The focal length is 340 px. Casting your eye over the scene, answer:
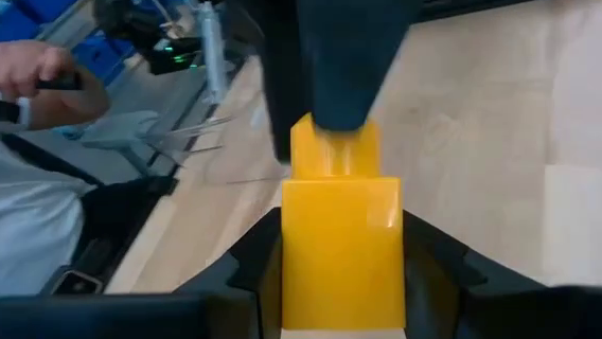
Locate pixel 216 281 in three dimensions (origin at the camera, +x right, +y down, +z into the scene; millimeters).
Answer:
(-15, 20, 62)

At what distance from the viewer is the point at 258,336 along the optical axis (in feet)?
0.216

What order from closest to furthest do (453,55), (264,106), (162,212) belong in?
(453,55) < (162,212) < (264,106)

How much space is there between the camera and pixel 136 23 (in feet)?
2.145

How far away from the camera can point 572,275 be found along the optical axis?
8.21 inches

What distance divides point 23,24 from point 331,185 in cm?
365.3

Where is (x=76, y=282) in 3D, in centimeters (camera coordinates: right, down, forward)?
(-25.1, 12.6, 38.0)

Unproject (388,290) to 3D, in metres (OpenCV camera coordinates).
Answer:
(0.021, 0.030, 0.084)

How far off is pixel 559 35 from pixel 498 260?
0.237 meters

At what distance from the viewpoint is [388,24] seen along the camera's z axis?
8.1 cm

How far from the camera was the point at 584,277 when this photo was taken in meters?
0.206

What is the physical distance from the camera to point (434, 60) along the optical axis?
37.9cm

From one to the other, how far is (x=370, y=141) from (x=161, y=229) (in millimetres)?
390

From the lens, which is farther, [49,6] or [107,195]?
[49,6]

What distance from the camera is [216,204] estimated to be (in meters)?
0.400

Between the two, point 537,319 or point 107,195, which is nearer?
point 537,319

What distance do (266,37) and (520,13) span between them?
357mm

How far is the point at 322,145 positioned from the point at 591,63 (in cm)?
32.5

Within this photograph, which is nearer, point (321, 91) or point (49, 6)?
point (321, 91)

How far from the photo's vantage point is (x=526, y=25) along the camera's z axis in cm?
34.7

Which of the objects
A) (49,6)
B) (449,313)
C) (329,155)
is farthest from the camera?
(49,6)

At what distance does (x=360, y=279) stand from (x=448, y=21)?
0.417 m

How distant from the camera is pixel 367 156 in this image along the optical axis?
91 millimetres
